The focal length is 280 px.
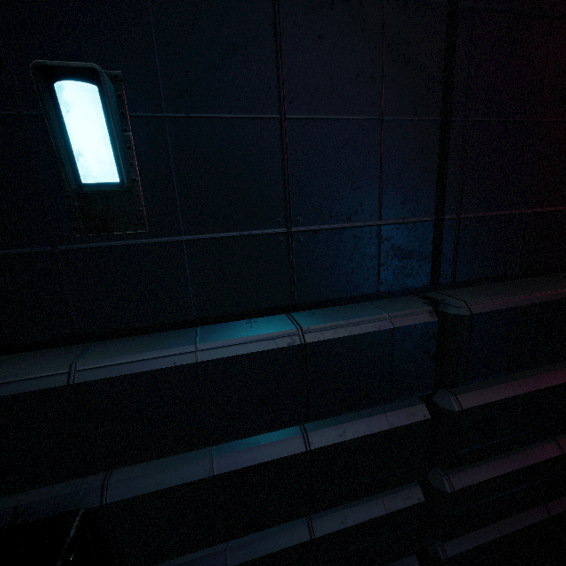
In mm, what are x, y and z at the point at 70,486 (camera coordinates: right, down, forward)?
(-1513, 1450, 2014)

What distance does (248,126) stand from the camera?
186 cm

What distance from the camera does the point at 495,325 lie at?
2.51 meters

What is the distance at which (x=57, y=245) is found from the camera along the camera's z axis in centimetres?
175

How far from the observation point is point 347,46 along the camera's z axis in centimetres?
191

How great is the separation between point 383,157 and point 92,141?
75.2 inches

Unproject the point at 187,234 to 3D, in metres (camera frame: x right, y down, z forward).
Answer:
(-0.65, -0.33, 1.92)

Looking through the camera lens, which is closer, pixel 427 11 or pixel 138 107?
pixel 138 107

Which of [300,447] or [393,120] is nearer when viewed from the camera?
[393,120]

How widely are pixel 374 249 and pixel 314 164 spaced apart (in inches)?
32.2

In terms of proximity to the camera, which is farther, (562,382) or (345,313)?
(562,382)

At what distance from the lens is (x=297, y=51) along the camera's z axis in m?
1.84

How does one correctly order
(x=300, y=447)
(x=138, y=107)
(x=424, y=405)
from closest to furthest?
(x=138, y=107), (x=300, y=447), (x=424, y=405)

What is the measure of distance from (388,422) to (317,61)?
2.86m

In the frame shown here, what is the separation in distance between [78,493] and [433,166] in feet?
11.7

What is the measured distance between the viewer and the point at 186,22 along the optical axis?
65.4 inches

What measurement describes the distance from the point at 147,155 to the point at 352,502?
342 centimetres

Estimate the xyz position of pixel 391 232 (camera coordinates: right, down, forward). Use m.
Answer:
(0.88, -0.41, 2.29)

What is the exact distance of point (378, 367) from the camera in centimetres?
229

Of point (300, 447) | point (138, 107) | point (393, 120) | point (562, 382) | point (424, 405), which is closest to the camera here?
point (138, 107)

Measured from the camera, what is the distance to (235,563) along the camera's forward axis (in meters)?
2.38

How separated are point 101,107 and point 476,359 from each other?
11.0ft

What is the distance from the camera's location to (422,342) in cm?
235
